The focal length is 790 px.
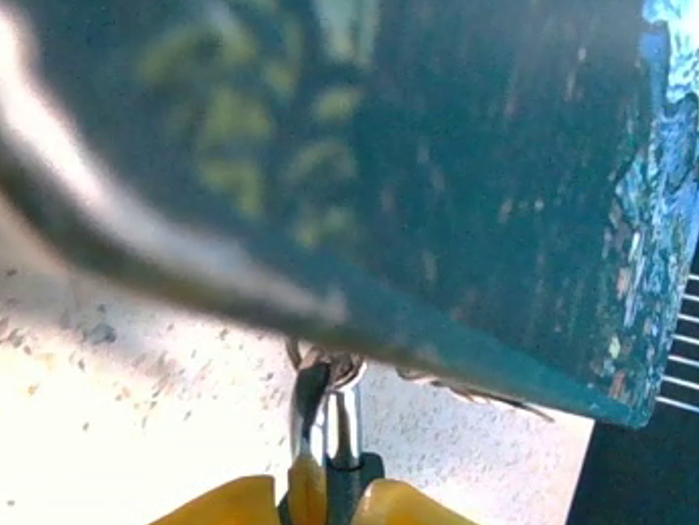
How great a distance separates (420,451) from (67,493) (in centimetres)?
16.7

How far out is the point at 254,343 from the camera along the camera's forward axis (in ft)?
0.55

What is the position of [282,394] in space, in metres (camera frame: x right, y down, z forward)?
(-0.016, 0.030, 0.183)

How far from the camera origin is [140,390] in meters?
0.14

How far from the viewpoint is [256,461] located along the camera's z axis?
0.18 m

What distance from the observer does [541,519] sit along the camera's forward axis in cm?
51.6

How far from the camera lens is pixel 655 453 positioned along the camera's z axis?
66.3 cm

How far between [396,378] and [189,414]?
0.10 m

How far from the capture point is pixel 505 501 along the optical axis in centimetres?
41.1

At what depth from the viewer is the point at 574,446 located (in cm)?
56.7

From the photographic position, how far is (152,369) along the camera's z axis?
0.458ft

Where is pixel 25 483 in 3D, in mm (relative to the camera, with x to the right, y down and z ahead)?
(-50, 34, 119)

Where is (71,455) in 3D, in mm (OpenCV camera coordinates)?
(-45, 31, 126)

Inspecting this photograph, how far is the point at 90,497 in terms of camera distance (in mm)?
132
